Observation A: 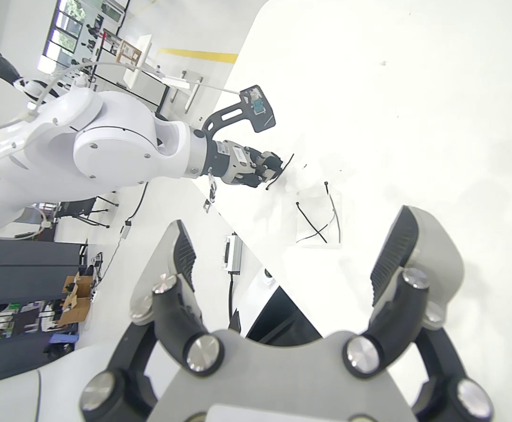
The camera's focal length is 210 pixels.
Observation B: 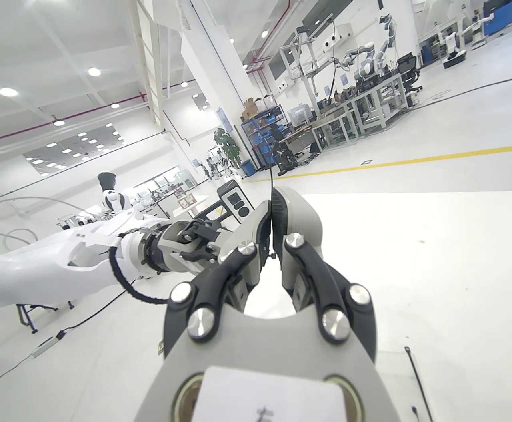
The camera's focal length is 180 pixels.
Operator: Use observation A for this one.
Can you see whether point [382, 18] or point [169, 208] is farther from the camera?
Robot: point [169, 208]
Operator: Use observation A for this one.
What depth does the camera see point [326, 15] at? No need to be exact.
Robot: ~17 inches
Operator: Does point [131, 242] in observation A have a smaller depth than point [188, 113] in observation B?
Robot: yes
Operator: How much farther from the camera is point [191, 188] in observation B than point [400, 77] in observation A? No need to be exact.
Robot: 239 inches
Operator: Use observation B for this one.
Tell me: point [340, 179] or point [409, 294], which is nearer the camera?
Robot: point [409, 294]
